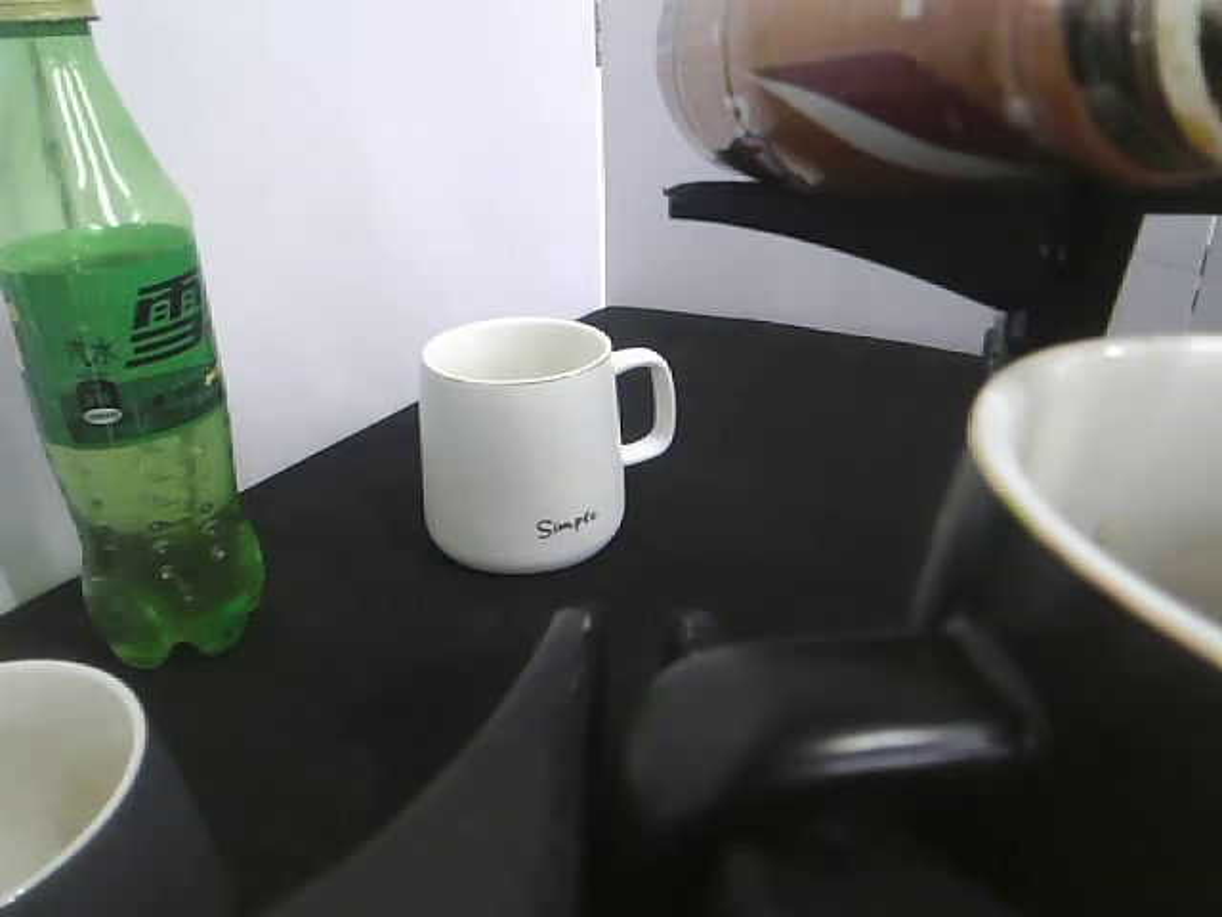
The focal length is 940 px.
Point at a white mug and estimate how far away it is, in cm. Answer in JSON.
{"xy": [526, 449], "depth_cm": 38.5}
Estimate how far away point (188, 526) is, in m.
0.34
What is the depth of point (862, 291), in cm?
68.3
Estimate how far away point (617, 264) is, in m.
0.77
